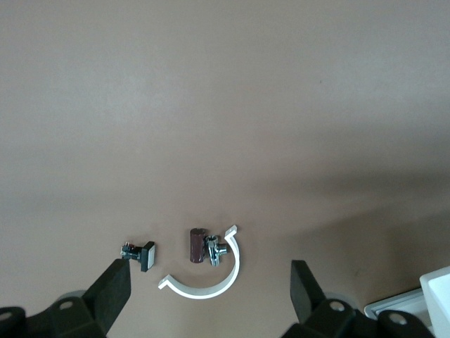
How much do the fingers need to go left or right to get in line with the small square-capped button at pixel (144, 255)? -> left 14.9cm
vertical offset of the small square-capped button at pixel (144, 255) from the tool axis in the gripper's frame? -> down 12.8cm
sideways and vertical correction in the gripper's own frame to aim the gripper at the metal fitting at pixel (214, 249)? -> left 1.4cm, down 11.9cm
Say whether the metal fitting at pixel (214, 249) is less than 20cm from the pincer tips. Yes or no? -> no
